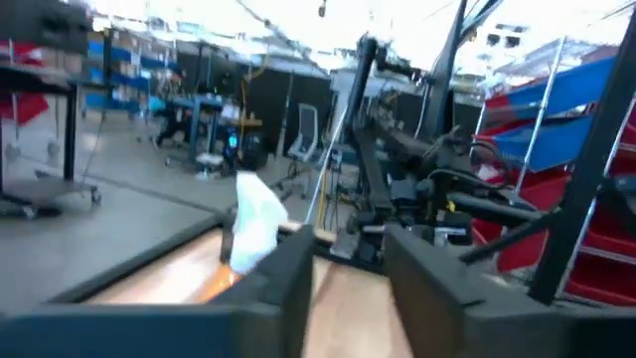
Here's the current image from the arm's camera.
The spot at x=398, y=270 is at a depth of 0.3 feet.
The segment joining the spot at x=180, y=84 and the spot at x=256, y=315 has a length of 16.5 feet.
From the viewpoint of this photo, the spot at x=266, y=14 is 14.0 feet away.
